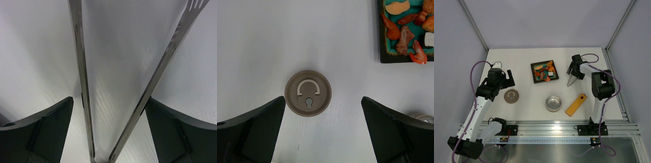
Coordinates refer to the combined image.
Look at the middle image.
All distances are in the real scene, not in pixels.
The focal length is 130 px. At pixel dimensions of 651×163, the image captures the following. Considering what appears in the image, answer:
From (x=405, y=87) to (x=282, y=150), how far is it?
0.382 metres

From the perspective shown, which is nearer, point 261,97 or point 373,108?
point 373,108

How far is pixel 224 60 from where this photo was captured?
1.015 ft

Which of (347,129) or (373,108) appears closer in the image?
(373,108)

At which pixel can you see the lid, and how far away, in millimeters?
(307, 93), 326 millimeters

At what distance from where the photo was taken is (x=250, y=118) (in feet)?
0.271

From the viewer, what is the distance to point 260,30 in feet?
1.055

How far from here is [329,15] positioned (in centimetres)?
34.7

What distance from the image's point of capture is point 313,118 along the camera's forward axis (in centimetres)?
34.3

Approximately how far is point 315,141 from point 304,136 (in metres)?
0.030

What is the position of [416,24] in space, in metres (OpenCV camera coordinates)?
(0.257, -0.167, 0.372)

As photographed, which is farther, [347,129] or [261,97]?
[347,129]

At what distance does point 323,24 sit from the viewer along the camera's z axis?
34.5 cm

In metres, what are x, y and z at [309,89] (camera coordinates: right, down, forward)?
(-0.040, 0.017, 0.326)

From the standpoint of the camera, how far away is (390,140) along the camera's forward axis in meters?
0.088

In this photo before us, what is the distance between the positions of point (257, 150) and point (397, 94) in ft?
1.267

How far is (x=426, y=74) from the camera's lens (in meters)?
0.394

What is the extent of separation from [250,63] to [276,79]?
2.85 inches
